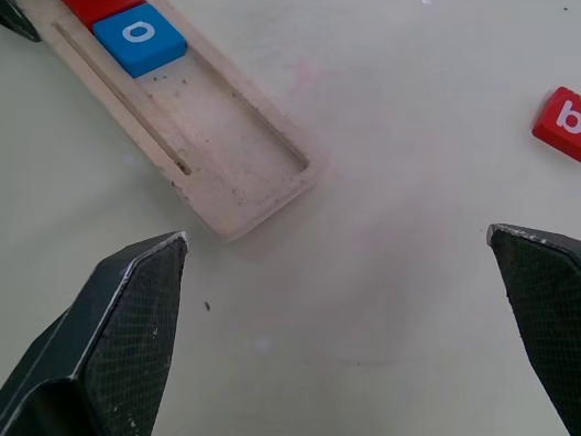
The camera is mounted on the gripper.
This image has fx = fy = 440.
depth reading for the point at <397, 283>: 16.2 cm
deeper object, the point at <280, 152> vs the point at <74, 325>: The point at <280, 152>
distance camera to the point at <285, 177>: 18.3 cm
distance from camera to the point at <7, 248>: 16.2 cm
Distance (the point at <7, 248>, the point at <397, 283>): 14.7 cm
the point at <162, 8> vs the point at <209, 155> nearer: The point at <209, 155>
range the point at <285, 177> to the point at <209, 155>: 3.3 cm
